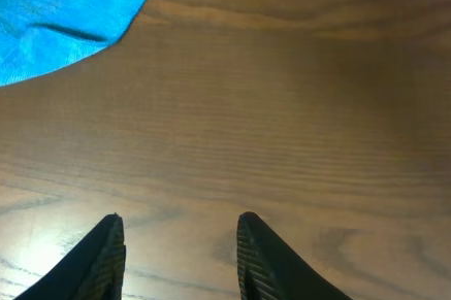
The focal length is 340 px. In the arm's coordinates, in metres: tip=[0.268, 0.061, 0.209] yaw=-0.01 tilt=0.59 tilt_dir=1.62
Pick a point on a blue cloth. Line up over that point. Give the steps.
Blue cloth: pixel (4, 25)
Going straight down, the gripper lands at: (186, 190)
Error right in the picture: about -0.183 m
Error up in the picture: about 0.160 m
Picture right, in the arm's axes = (cos(yaw), sin(yaw)) = (cos(-0.01), sin(-0.01)) = (1.000, -0.010)
Picture up, in the arm's axes = (-sin(yaw), cos(yaw)) = (0.010, 1.000)
Move = error right * picture right + error up * picture up = -0.183 * (1.000, -0.010) + 0.160 * (0.010, 1.000) = (-0.181, 0.162) m
New position = tip + move = (0.268, 0.061) + (-0.181, 0.162) = (0.087, 0.223) m
Distance to move = sqrt((-0.181)^2 + 0.162^2) = 0.243 m
Already lined up (within 0.02 m)? 0.243 >= 0.02, so no
